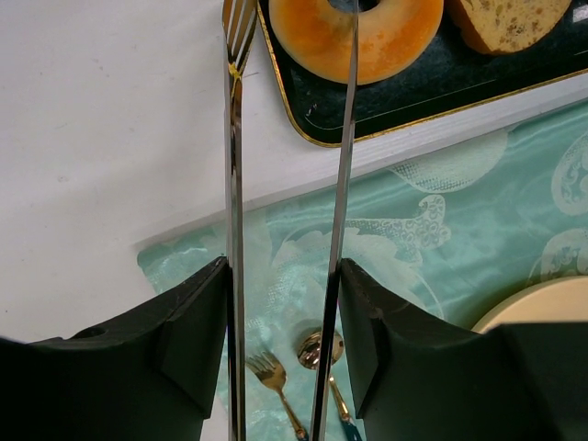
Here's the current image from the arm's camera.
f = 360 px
With only rightward moves allowed in the camera's view, which of the toast slice @ (505, 23) or the bread @ (358, 41) should be moved to close the gap between them? the bread
If a vertical line is drawn on the image halfway between the bread @ (358, 41) and the toast slice @ (505, 23), is the toast slice @ (505, 23) to its right or left? right
To get the tray @ (441, 83) out of the picture by the longest sideways route, do I slide it left or right? left
